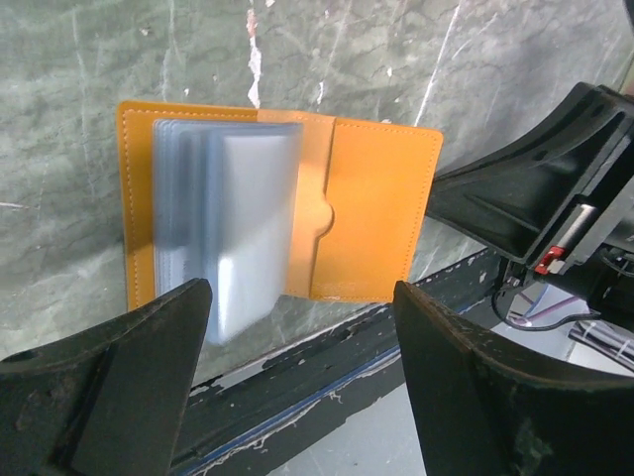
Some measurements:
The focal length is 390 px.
Checking the spot at x=347, y=452 against the spot at x=51, y=66, the one with less depth is the spot at x=51, y=66.
The Euclidean distance from the spot at x=51, y=66 to the spot at x=428, y=322 measures 14.6 cm.
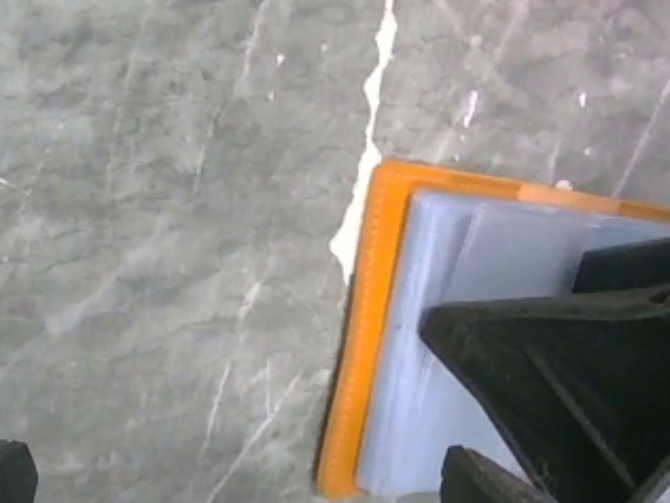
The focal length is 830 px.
Checking the spot at x=573, y=363 against the spot at x=414, y=39, the one with less depth is the spot at x=573, y=363.
The Euclidean distance from the spot at x=414, y=39 to the spot at x=420, y=499 measures 15.3 cm.
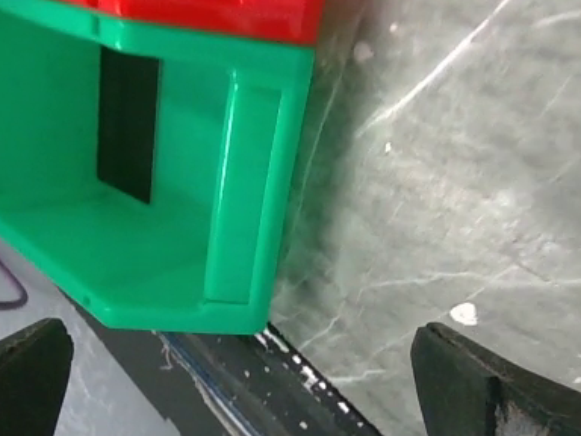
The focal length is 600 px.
Checking the spot at x=27, y=99 against the spot at x=74, y=289, the one with less depth is the spot at x=74, y=289.
The Euclidean distance from the spot at x=247, y=58 to the spot at x=74, y=289 measures 12.4 cm.
